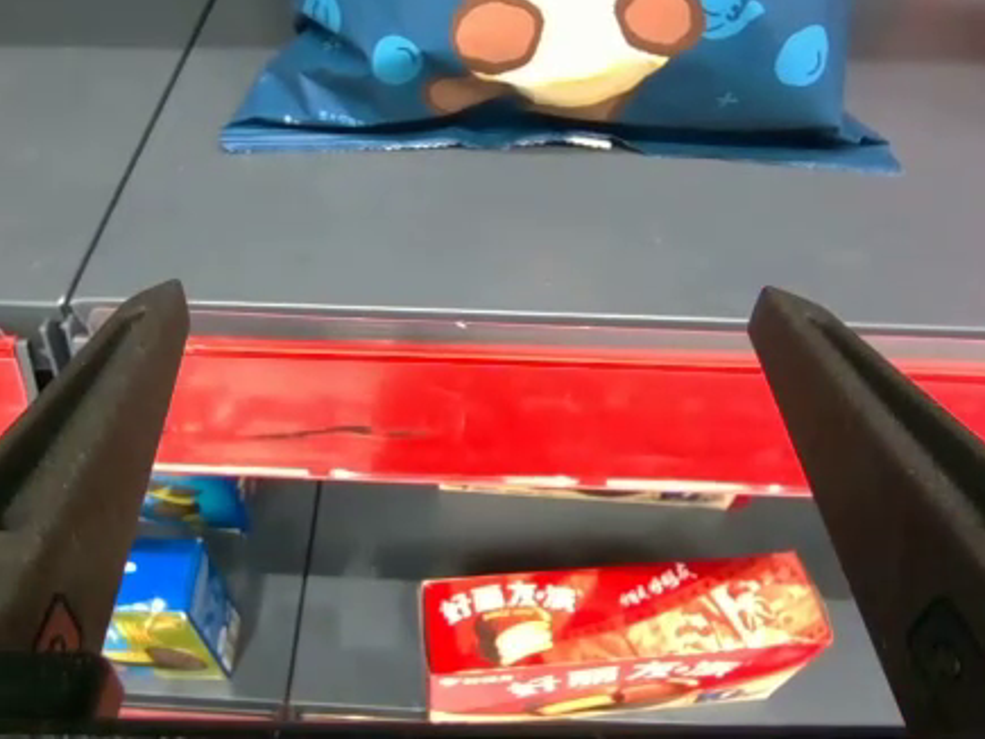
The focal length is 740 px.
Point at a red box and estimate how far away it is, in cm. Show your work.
Location: (669, 635)
Edge pixels: (427, 654), (827, 623)
Apparent size = sqrt((827 - 427)^2 + (654 - 623)^2) = 401 px
Real size ≈ 24.6 cm
Depth = focal length * real size / apparent size = 740 * 24.6 / 401 = 45.4 cm
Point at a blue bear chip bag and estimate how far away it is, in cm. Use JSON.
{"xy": [644, 37], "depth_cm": 20.5}
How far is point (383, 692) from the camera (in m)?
0.519
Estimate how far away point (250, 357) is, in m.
0.197
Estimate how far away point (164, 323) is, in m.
0.111
